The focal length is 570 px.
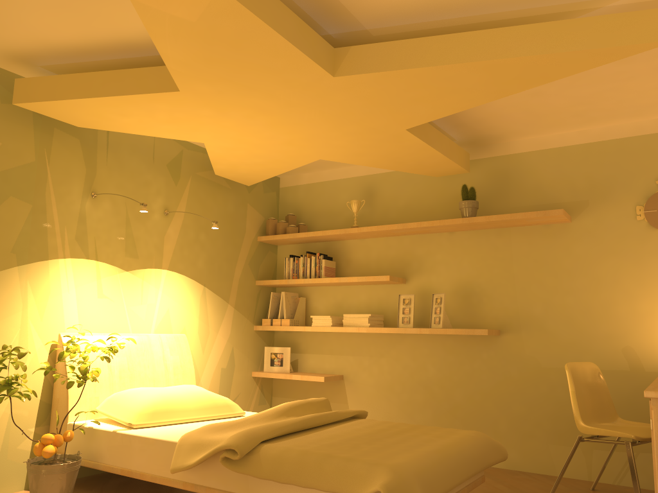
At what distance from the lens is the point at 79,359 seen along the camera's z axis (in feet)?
10.2

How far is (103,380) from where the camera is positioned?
139 inches

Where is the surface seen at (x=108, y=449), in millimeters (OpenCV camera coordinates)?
(-1182, 1085, 3051)

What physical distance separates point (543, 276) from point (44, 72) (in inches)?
138

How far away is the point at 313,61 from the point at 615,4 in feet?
4.49

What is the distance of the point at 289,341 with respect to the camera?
204 inches

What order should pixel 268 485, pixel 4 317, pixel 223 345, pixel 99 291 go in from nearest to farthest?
pixel 268 485 → pixel 4 317 → pixel 99 291 → pixel 223 345

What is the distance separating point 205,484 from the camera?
8.72 ft

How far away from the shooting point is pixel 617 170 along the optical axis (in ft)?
12.8

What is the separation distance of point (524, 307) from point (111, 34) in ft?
10.4

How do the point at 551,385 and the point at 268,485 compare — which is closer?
the point at 268,485

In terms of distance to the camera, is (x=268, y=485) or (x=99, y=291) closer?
(x=268, y=485)

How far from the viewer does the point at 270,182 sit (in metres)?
5.37

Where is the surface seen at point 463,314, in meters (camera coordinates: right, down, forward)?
(1.03, 0.52, 4.35)

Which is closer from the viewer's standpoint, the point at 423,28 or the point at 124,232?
the point at 423,28

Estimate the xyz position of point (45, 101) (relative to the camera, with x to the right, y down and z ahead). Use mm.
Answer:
(-1558, -798, 3137)

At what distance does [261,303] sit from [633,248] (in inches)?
118

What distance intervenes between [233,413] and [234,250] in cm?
166

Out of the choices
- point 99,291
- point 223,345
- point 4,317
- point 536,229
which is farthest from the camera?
point 223,345

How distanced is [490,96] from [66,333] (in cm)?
281

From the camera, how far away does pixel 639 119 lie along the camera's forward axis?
152 inches

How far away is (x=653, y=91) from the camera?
341 cm

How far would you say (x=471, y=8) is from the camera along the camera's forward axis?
2590 mm
